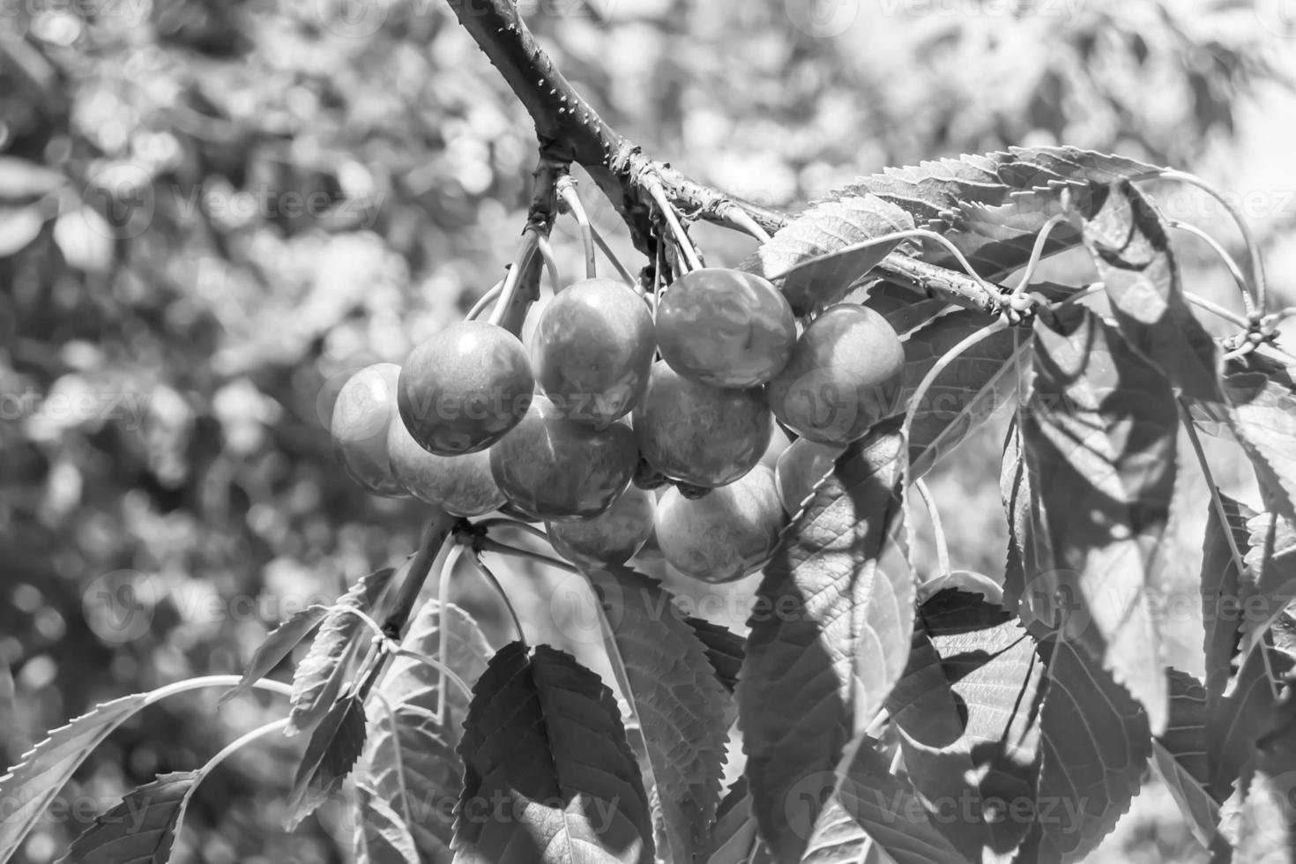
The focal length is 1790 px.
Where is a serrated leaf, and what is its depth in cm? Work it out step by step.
Pixel: (1098, 497)
Edge pixels: (1083, 311), (1152, 726)
Apparent size = √((1152 − 1083)² + (726 − 311)²) = 421 px
Actual size ≈ 5.4 cm
Distance from the camera = focal length × actual size / apparent size = 1790 × 5.4 / 421 = 23.0 cm
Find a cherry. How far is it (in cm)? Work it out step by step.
Pixel: (562, 464)
Edge pixels: (490, 461), (634, 466)
Apparent size = √((634 − 490)² + (466 − 461)²) = 144 px
Actual size ≈ 2.2 cm
Distance from the camera = focal length × actual size / apparent size = 1790 × 2.2 / 144 = 27.3 cm
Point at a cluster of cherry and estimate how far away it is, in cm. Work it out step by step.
Pixel: (628, 416)
Edge pixels: (336, 439), (896, 397)
Apparent size = √((896 − 336)² + (439 − 397)²) = 562 px
Actual size ≈ 8.4 cm
Distance from the camera = focal length × actual size / apparent size = 1790 × 8.4 / 562 = 26.8 cm
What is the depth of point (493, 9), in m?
0.288
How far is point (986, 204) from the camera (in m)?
0.281
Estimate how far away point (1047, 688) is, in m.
0.261
